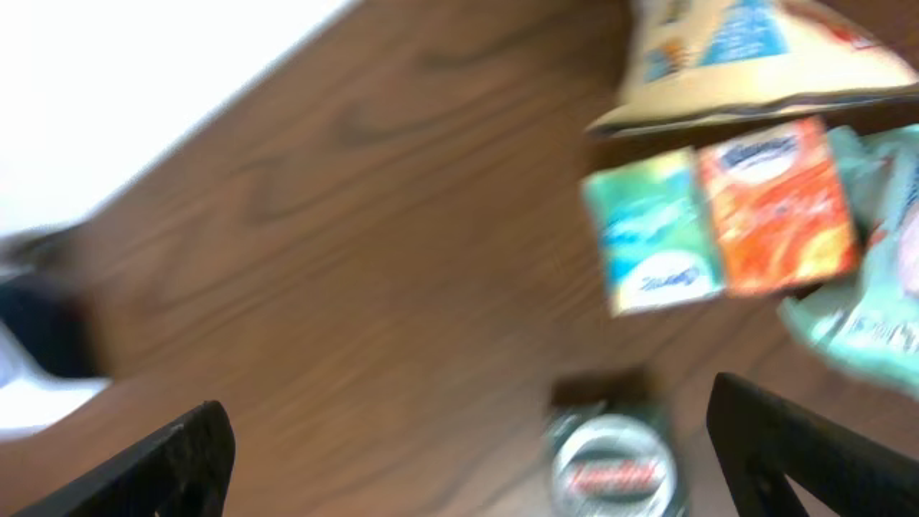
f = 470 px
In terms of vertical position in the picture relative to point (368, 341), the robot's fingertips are further down.
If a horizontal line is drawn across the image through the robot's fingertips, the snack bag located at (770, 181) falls above it.
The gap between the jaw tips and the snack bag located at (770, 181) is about 20.5 cm.
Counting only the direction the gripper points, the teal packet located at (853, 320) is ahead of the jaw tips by 10.1 cm.
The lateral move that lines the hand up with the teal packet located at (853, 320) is 17.3 cm right.
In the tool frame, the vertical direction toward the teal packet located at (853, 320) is down.
